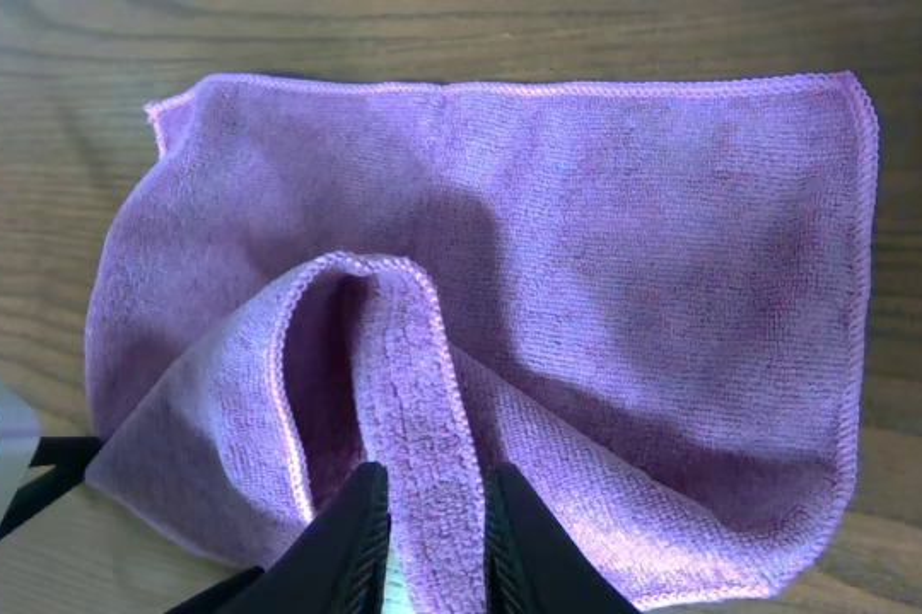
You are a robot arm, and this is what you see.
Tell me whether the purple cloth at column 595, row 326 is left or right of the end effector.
right
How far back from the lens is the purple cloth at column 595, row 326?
18.5cm
